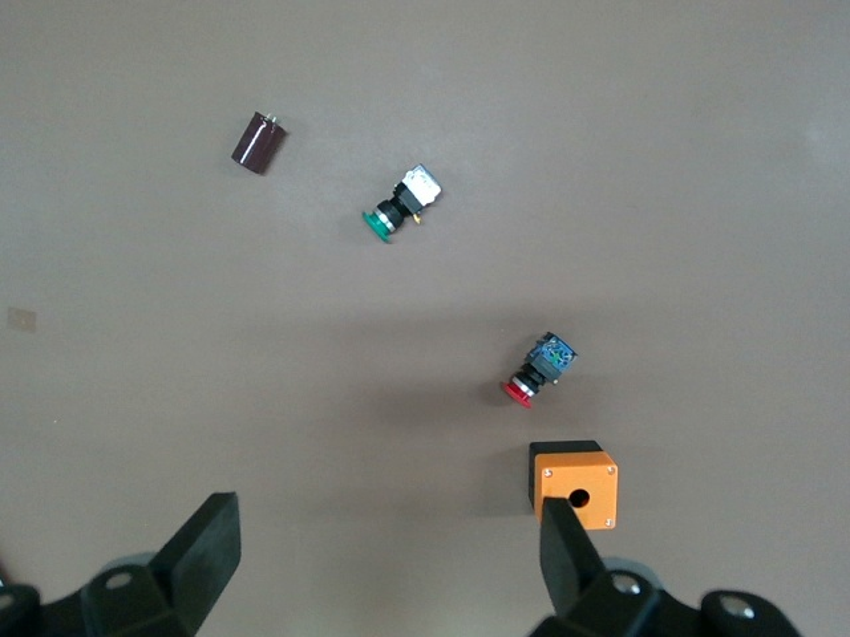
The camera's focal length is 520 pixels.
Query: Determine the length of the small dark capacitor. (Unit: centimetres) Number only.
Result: 5.4
